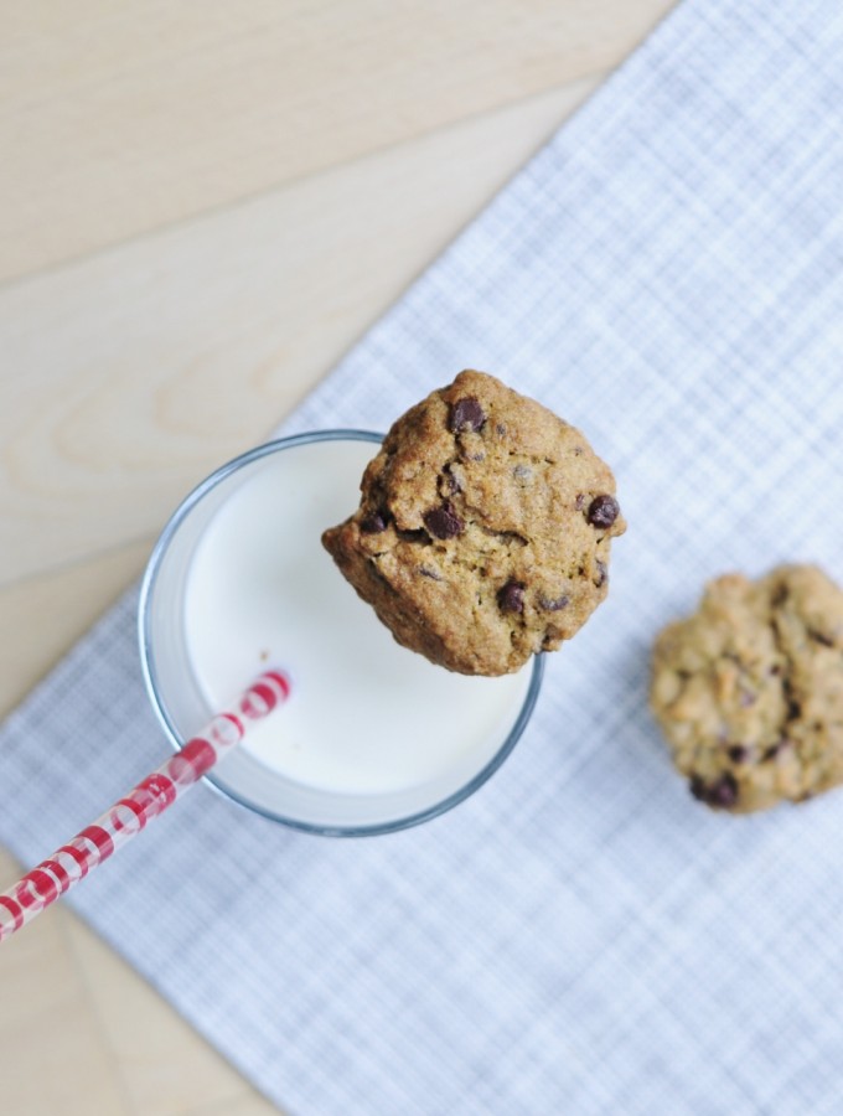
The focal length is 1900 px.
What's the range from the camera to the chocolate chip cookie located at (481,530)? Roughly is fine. I'd say 338 millimetres.
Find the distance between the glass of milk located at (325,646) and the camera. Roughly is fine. Looks like 377 millimetres.
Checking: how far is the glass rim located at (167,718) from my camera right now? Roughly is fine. Somewhere near 374 millimetres.
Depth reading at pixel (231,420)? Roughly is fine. The camera is 415 millimetres from pixel (231,420).
